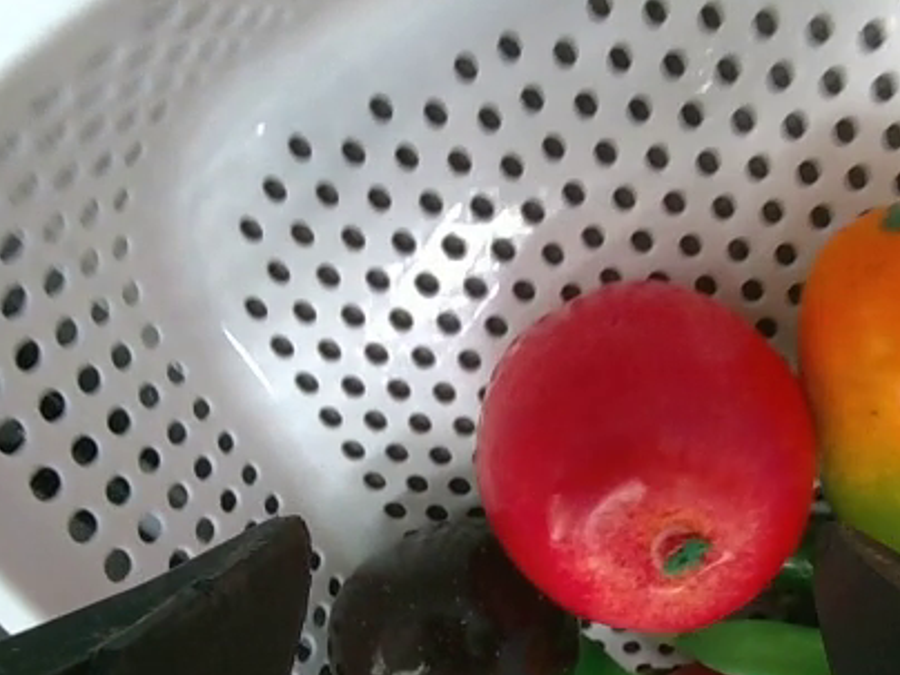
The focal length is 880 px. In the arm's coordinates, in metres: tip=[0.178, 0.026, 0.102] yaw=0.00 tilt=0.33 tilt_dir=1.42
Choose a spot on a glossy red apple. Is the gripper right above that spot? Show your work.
Glossy red apple: pixel (642, 455)
Spot straight below the gripper: (552, 446)
Error right in the image: about 0.017 m
Error up in the image: about 0.002 m
Image right, in the arm's axes = (cos(yaw), sin(yaw)) = (cos(0.00), sin(0.00)) = (1.000, 0.000)
Image up, in the arm's axes = (-sin(yaw), cos(yaw)) = (0.000, 1.000)
Move = error right * image right + error up * image up = 0.017 * (1.000, 0.000) + 0.002 * (0.000, 1.000) = (0.017, 0.002) m
Target = tip + move = (0.178, 0.026) + (0.017, 0.002) = (0.195, 0.028) m
Distance to move = sqrt(0.017^2 + 0.002^2) = 0.017 m
Lined up (within 0.02 m)? 0.017 < 0.02, so yes
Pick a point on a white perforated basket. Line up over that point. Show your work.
White perforated basket: pixel (304, 190)
Spot straight below the gripper: (552, 446)
Error right in the image: about -0.056 m
Error up in the image: about 0.035 m
Image right, in the arm's axes = (cos(yaw), sin(yaw)) = (cos(0.00), sin(0.00)) = (1.000, 0.000)
Image up, in the arm's axes = (-sin(yaw), cos(yaw)) = (0.000, 1.000)
Move = error right * image right + error up * image up = -0.056 * (1.000, 0.000) + 0.035 * (0.000, 1.000) = (-0.056, 0.035) m
Target = tip + move = (0.178, 0.026) + (-0.056, 0.035) = (0.122, 0.061) m
Distance to move = sqrt((-0.056)^2 + 0.035^2) = 0.066 m
Lined up before moving (within 0.02 m)? 0.066 >= 0.02, so no
